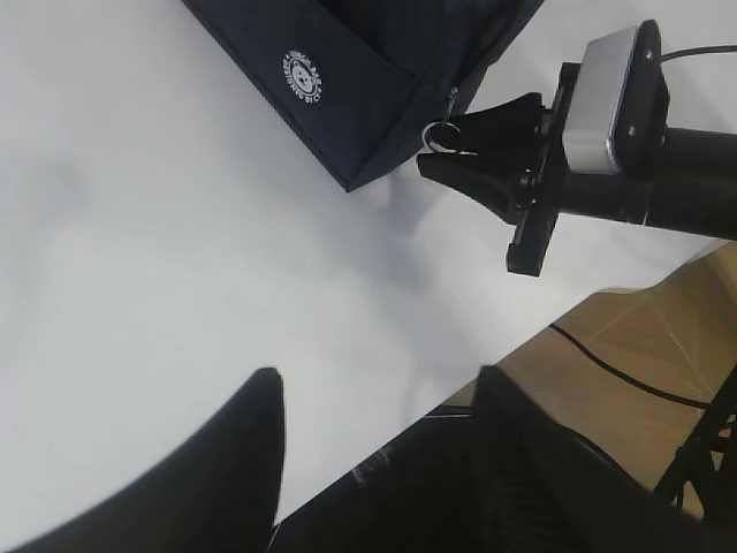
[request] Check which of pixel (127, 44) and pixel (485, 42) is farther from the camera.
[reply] Between pixel (127, 44) and pixel (485, 42), the greater distance from the camera belongs to pixel (127, 44).
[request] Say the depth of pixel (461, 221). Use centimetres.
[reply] The camera is separated from pixel (461, 221) by 45.2 centimetres.
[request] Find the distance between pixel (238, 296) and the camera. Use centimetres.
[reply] The distance from the camera to pixel (238, 296) is 39.7 centimetres.
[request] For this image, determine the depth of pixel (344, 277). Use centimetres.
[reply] In this image, the depth of pixel (344, 277) is roughly 41.7 centimetres.
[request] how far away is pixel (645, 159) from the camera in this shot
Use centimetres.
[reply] Pixel (645, 159) appears at a camera distance of 25.8 centimetres.
